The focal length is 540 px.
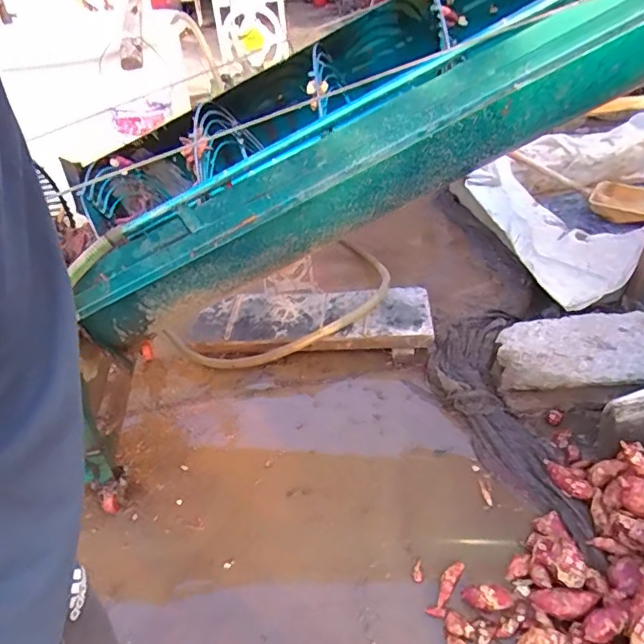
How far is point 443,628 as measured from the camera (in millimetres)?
1134

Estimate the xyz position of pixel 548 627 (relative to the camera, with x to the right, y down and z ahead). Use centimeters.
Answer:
(46.1, 62.2, 110.1)

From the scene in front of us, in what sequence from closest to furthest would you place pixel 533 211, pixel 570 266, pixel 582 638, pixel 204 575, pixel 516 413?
pixel 582 638, pixel 204 575, pixel 516 413, pixel 570 266, pixel 533 211

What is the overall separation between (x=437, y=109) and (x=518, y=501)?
3.187ft

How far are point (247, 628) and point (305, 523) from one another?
28.6 centimetres

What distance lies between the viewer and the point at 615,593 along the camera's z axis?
1092mm

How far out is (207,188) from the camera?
1158mm

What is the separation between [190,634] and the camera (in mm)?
1206

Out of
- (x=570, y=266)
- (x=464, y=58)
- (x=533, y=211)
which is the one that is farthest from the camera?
(x=533, y=211)

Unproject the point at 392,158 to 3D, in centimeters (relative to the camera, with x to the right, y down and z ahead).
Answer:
(15.6, -36.2, 119.4)

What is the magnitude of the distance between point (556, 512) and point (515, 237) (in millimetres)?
1165

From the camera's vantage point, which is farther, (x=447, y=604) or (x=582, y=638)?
(x=447, y=604)

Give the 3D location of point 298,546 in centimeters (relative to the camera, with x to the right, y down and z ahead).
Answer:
(-5.9, 56.4, 135.4)

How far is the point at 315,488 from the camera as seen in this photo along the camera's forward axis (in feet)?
4.966

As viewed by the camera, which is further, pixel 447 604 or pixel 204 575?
pixel 204 575

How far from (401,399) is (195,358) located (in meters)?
0.739

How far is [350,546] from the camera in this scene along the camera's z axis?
133.2cm

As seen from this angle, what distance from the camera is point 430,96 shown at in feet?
3.796

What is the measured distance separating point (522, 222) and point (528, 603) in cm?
139.8

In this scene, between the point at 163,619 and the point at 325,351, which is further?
the point at 325,351

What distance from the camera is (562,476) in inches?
52.64

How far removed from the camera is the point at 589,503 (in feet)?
4.128

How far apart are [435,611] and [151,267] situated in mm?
973
